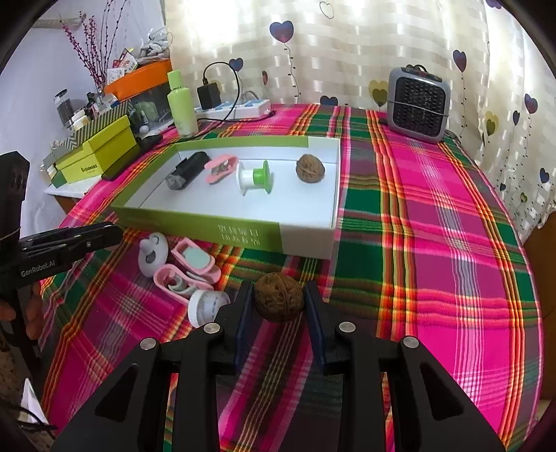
In this image, the depth of the plaid cloth at pixel (434, 243) is roughly 15.6 centimetres.
Subtracting the depth of the walnut at pixel (278, 302) from that of pixel (191, 76) gives 39.8 centimetres.
The green-and-white reel at pixel (253, 178) has a depth from the camera of 20.9 centimetres.
Between pixel (224, 71) and pixel (241, 403), the one more in the foreground is pixel (241, 403).
